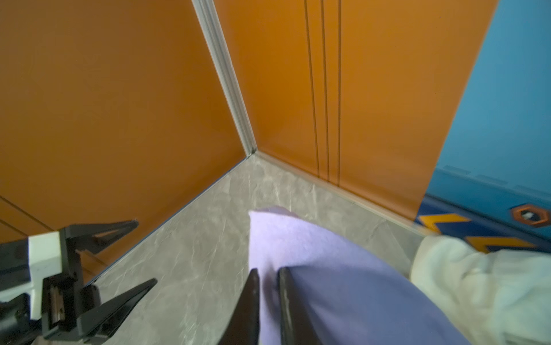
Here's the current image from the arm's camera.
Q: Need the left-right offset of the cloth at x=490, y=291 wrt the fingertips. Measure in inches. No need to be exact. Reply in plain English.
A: In the left-right direction, the cloth at x=490, y=291 is displaced from the claw by 11 inches right.
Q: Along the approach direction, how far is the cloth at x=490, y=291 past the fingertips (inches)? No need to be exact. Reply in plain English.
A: Moving straight along its axis, the tool tip reaches the level of the cloth at x=490, y=291 after 4 inches.
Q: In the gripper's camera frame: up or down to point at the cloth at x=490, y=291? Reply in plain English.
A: Pointing the TCP at the cloth at x=490, y=291 means moving it in the image down.
